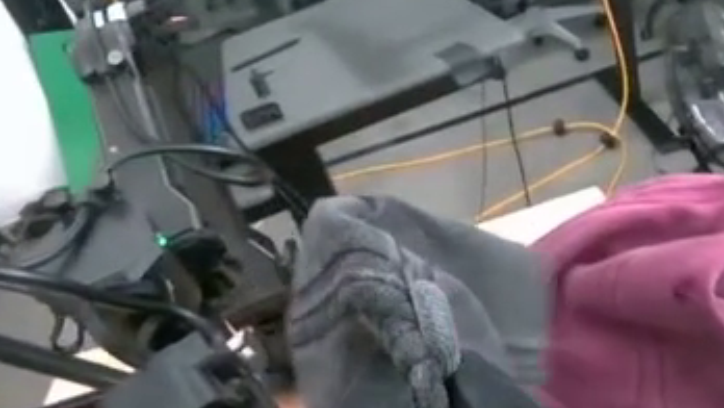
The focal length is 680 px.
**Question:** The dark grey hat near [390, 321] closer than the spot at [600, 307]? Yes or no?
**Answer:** Yes.

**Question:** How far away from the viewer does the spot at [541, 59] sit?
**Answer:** About 3.33 m.

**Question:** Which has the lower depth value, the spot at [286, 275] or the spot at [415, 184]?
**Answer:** The spot at [286, 275].

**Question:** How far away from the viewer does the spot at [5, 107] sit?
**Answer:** About 3.60 m.

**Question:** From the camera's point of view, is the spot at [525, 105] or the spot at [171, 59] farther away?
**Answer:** The spot at [525, 105].

